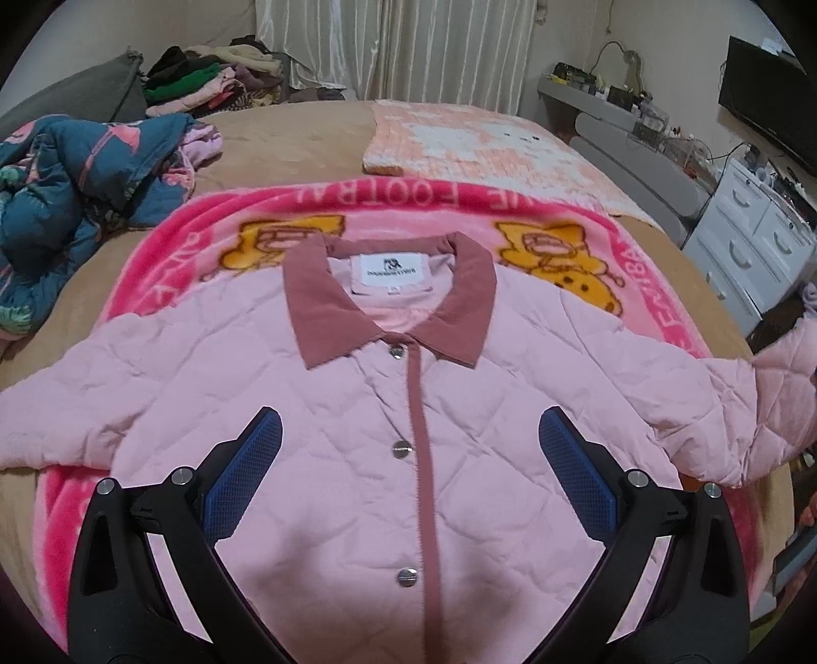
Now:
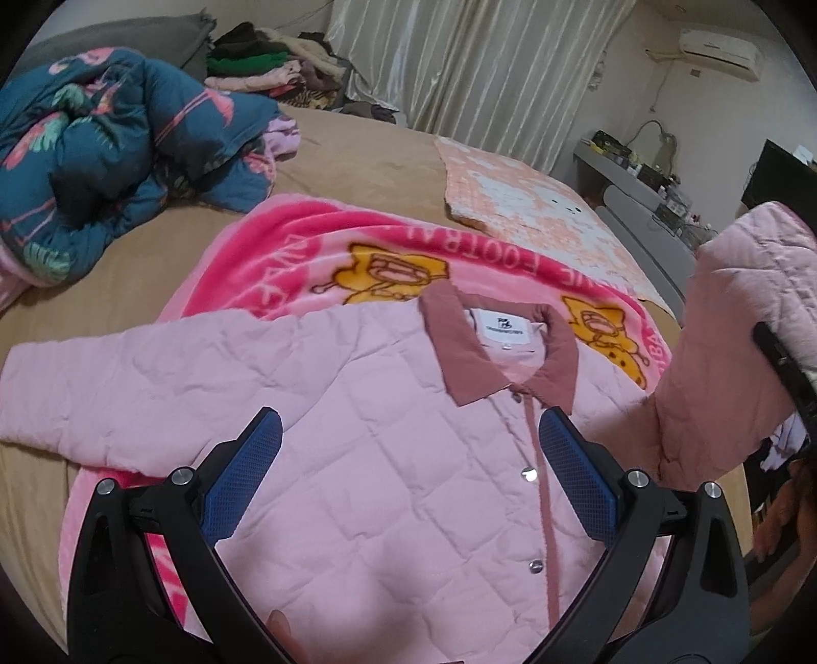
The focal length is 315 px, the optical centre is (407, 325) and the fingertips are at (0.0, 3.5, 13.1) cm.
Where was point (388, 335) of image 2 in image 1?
[243, 304]
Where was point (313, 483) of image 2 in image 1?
[159, 461]
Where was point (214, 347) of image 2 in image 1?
[104, 350]
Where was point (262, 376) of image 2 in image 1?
[132, 367]
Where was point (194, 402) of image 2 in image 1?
[88, 398]
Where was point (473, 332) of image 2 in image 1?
[339, 282]
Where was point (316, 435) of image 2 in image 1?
[164, 415]
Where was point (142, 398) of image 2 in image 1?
[62, 404]
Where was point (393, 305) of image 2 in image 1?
[259, 272]
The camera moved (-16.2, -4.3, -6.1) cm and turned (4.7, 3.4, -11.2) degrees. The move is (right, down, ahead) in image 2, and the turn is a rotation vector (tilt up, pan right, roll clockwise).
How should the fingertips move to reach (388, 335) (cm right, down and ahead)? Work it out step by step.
Match in image 1: (243, 304)
Lens distortion: too large to triangulate
Depth by eye ≈ 35.1 cm
Right of the camera = (x − centre x) × depth / focal length = (388 − 407) × 35.1 / 315 = -2.1 cm
Down from the camera = (y − centre y) × depth / focal length = (335 − 325) × 35.1 / 315 = 1.1 cm
Offset = (right, down, depth) − fingertips = (-2.1, 1.1, 35.1) − (0.0, 3.5, 13.1) = (-2.1, -2.4, 22.0) cm
Would closing now pinch that exact spot? no
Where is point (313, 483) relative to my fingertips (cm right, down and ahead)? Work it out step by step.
Match in image 1: (159, 461)
Lens distortion: too large to triangulate
Depth by eye ≈ 22.3 cm
Right of the camera ≈ -7.6 cm
Down from the camera ≈ 12.7 cm
Offset = (right, down, depth) − fingertips = (-7.6, 12.7, 22.3) − (0.0, 3.5, 13.1) = (-7.6, 9.2, 9.2) cm
Would closing now pinch that exact spot? no
